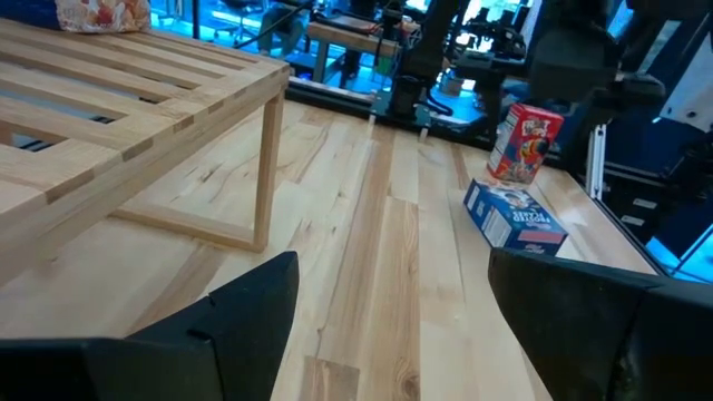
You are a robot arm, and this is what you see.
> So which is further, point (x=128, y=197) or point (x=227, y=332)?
Point (x=128, y=197).
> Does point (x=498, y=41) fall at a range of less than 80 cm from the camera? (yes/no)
No.
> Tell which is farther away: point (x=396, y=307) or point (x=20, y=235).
Point (x=396, y=307).
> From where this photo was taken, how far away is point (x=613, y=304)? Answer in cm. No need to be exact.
Roughly 6 cm.
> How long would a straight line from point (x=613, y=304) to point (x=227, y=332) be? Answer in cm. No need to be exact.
Roughly 7 cm.
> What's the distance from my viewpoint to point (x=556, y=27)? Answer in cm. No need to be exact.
Roughly 31 cm.
